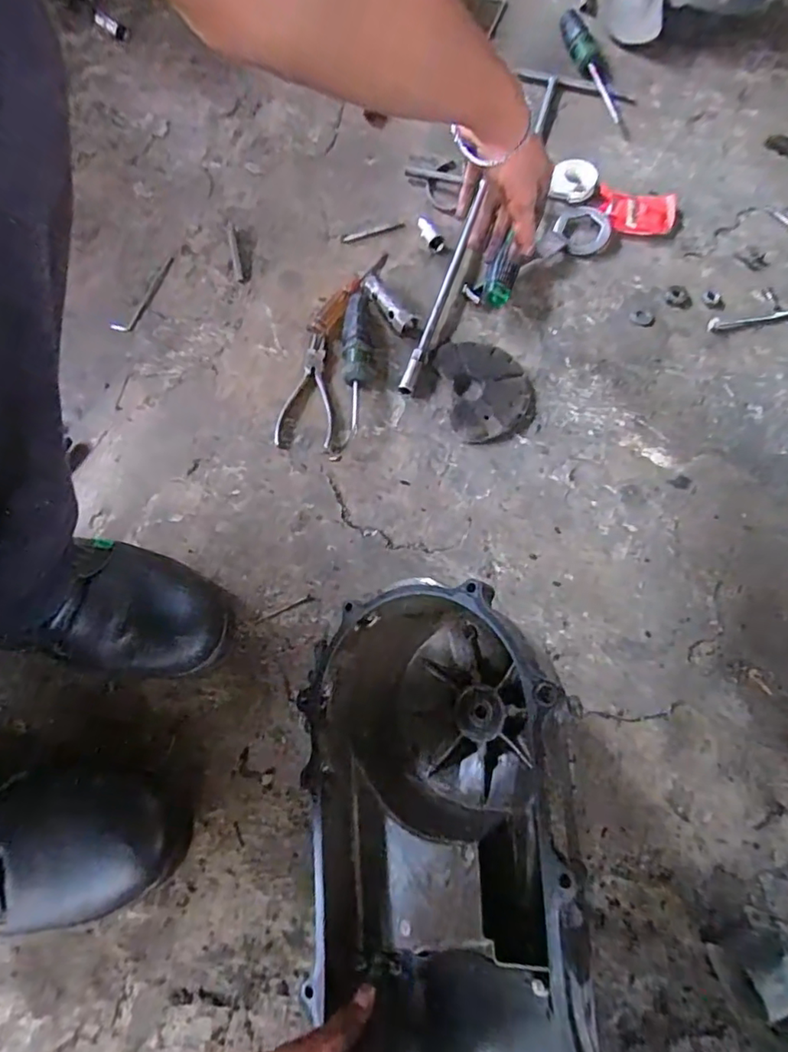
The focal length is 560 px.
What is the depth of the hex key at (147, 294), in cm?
60.4
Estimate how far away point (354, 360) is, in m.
0.55
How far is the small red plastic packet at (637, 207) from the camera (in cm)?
64.7
